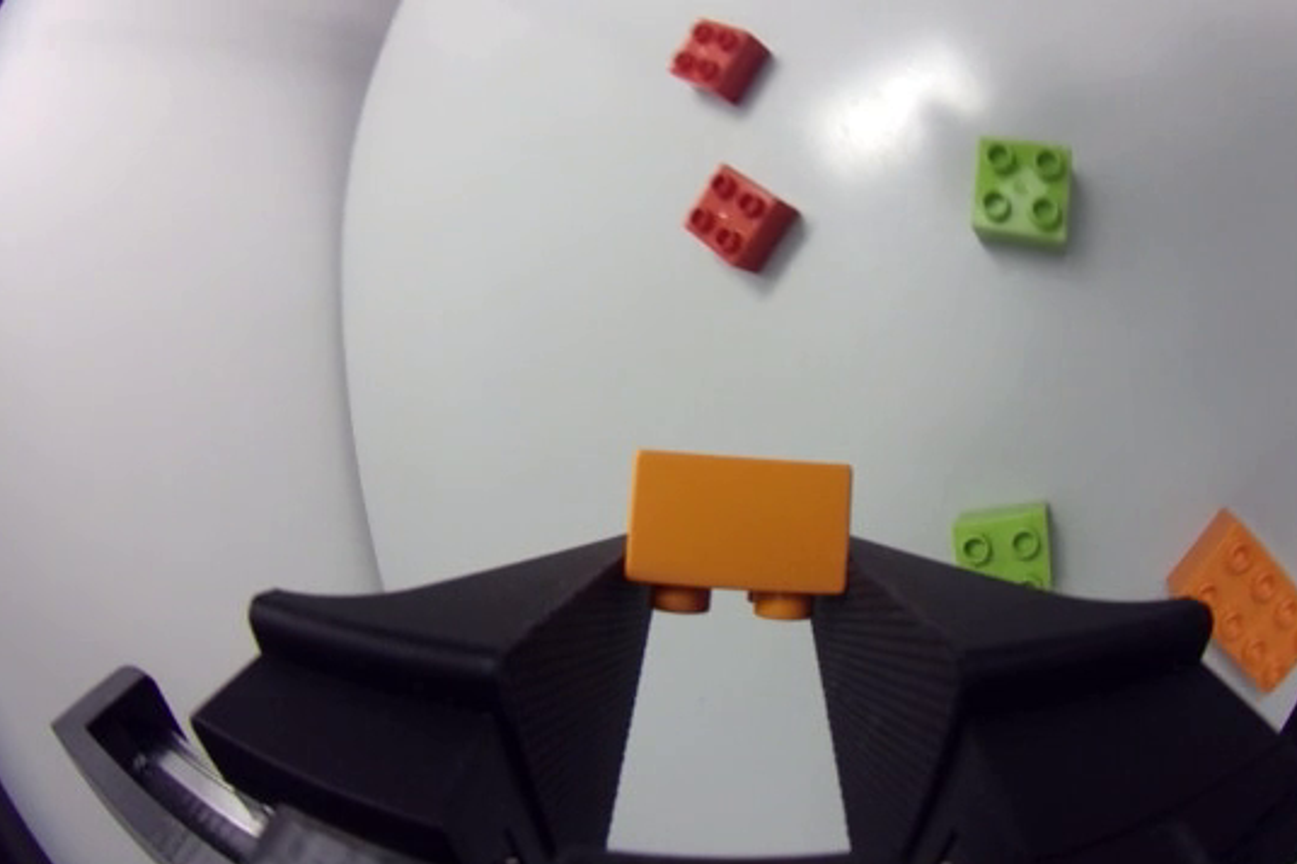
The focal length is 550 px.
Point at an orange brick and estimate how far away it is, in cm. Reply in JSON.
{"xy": [739, 516], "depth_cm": 7.6}
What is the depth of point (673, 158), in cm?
24.3
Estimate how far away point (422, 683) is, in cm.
3.7
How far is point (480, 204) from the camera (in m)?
0.339
